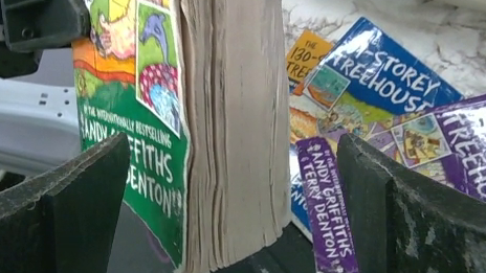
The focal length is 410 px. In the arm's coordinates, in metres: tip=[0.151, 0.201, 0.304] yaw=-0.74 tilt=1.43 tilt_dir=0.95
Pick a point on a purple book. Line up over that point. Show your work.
Purple book: at (473, 144)
Going straight down, the gripper lands at: (232, 141)
Offset right in the picture ≈ 0.032 m
Offset up in the picture ≈ 0.069 m
Picture right, in the arm's axes = (cos(yaw), sin(yaw)) = (cos(-0.74), sin(-0.74)) = (0.738, -0.674)
Picture up, in the arm's axes = (-sin(yaw), cos(yaw)) = (0.674, 0.738)
Move = offset right × picture right + offset up × picture up = 0.032 × (0.738, -0.674) + 0.069 × (0.674, 0.738) = (0.070, 0.029) m
Target = tip + move = (0.151, 0.201) + (0.070, 0.029) = (0.221, 0.230) m
Length of the move = √(0.070² + 0.029²) = 0.076 m
Lined up before the move (within 0.02 m)? 0.076 ≥ 0.02, so no
